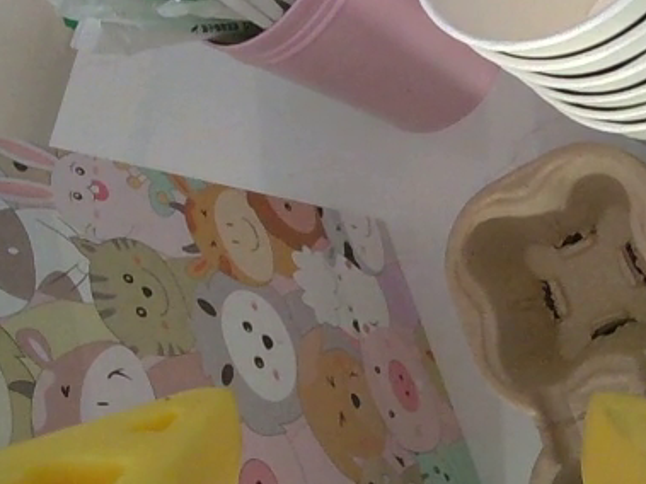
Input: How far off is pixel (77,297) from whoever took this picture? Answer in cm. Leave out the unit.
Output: 24.4
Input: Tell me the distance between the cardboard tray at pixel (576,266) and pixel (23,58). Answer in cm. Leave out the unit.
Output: 67.8
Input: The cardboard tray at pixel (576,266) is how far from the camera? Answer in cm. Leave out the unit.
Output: 30.9
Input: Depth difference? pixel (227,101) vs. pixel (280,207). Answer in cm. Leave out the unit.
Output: 19.6
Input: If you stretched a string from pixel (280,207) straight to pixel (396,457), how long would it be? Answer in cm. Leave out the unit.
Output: 13.9
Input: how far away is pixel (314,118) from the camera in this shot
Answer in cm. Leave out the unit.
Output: 48.8
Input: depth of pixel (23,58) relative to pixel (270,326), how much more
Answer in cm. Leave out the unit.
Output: 46.0
